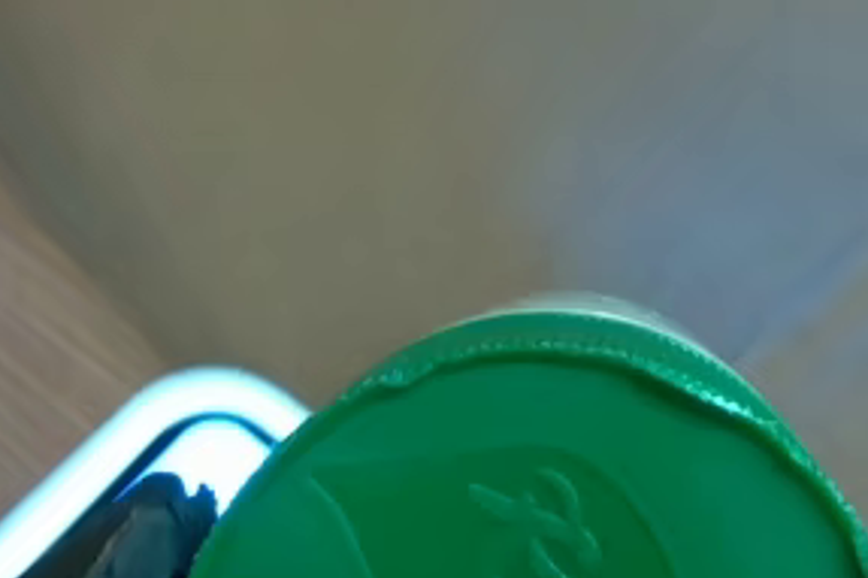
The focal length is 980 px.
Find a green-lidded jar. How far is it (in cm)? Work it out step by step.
Position in the image: (548, 537)
Opposite edges: (231, 509), (848, 509)
Span in pixels = 848 − 231 = 617 px
Actual span ≈ 4.9 cm
Distance = focal length × actual span / span in pixels = 980 × 4.9 / 617 = 7.8 cm
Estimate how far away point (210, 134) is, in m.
0.32
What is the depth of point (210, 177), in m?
0.32
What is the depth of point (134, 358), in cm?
31.8
